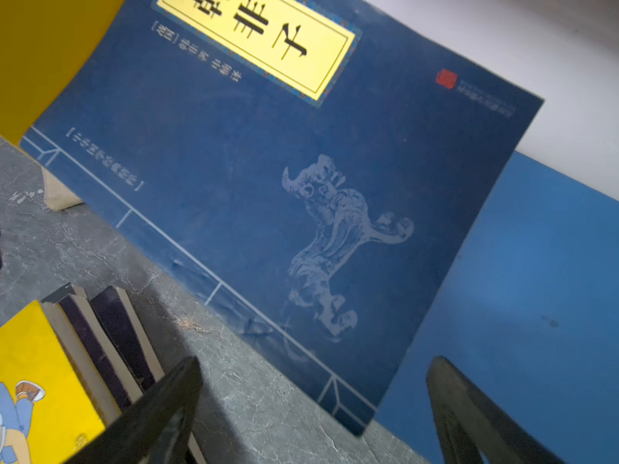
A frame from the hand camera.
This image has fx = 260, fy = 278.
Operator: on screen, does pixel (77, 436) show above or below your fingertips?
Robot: below
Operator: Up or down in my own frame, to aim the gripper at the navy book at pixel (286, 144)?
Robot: up
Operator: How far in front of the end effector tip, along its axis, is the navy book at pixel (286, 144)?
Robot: 4.9 cm
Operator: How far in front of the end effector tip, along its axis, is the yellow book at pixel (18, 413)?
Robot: 5.0 cm
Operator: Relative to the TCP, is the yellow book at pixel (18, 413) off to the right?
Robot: no
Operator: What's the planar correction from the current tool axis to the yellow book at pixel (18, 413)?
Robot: left 20.8 cm / down 10.9 cm
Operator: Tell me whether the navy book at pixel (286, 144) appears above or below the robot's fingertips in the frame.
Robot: above
